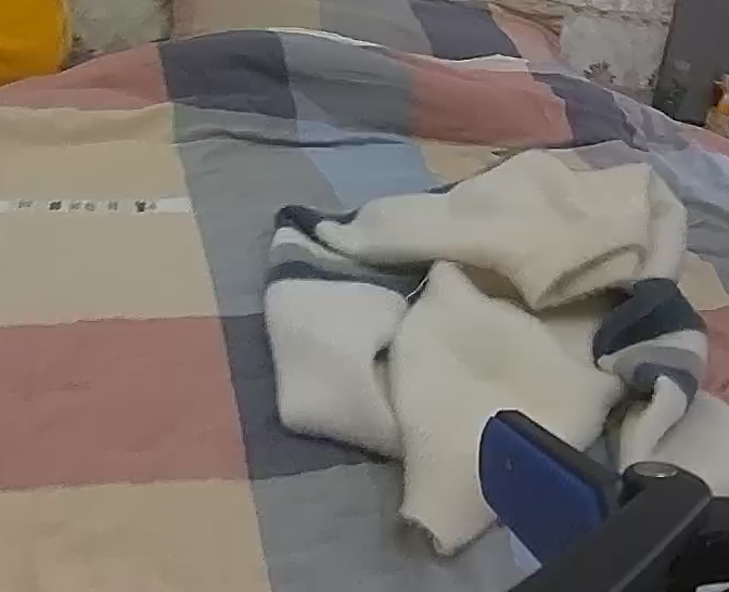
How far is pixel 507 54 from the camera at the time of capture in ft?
4.18

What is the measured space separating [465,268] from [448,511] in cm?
25.3

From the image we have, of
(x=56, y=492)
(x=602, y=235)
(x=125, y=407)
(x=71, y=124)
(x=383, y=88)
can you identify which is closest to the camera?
(x=56, y=492)

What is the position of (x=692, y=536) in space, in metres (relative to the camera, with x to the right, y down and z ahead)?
(0.040, 0.029, 0.090)

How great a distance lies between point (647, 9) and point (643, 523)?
1.62m

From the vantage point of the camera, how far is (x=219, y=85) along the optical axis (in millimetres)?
1009

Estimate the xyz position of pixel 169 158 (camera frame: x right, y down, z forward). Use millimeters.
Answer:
(-220, -156, 897)

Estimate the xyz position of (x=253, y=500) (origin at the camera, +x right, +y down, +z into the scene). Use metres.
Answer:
(-0.066, 0.127, 0.490)

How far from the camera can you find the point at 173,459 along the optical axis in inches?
20.02

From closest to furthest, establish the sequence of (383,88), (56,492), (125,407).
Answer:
(56,492)
(125,407)
(383,88)

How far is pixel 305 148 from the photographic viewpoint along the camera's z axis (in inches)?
39.28

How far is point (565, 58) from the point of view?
147.3cm

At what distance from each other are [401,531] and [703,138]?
1.05 meters

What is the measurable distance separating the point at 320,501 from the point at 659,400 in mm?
239

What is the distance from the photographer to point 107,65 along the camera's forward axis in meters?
1.03

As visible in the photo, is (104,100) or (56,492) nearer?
(56,492)

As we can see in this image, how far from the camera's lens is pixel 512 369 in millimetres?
579

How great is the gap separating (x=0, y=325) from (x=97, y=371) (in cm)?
9.6

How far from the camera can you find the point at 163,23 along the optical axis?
1.23 m

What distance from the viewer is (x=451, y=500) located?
48.1cm

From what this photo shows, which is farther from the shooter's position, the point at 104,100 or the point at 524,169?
the point at 104,100

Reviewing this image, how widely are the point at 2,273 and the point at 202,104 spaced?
16.70 inches
